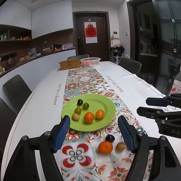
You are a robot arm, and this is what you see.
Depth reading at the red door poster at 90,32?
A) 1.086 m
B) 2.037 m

B

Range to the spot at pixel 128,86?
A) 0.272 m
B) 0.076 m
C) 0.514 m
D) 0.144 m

C

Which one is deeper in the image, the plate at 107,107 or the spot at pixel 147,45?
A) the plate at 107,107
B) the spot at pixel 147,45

B

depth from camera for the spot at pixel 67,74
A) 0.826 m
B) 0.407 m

A

